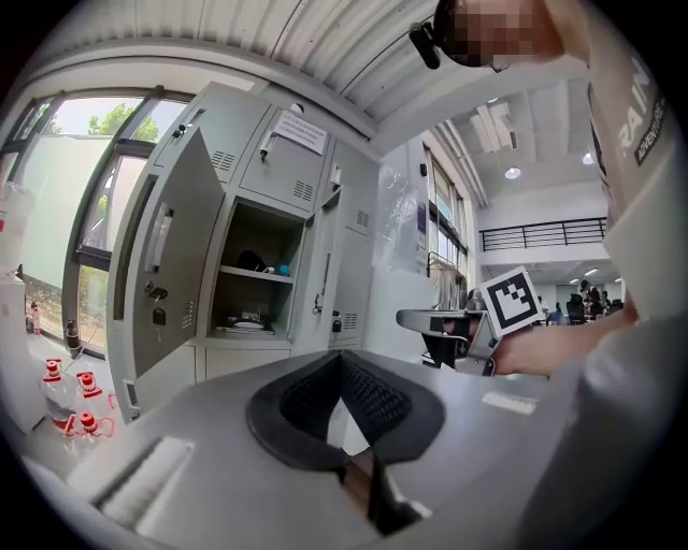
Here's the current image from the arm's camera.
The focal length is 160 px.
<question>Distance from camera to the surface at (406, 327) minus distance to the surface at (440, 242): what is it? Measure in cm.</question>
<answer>Close to -292.2 cm.</answer>
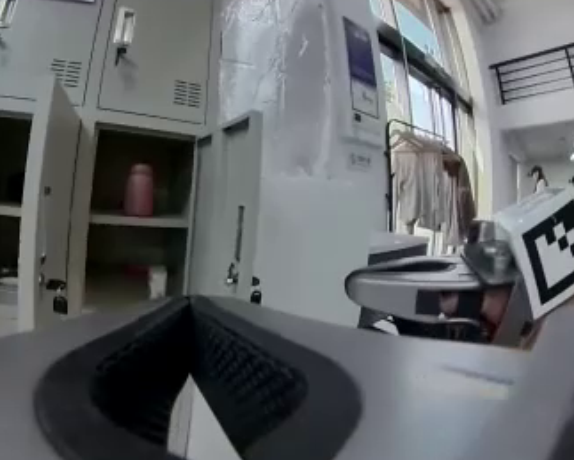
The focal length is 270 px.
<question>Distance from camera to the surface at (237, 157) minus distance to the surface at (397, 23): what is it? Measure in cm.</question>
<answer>Close to -219.5 cm.</answer>
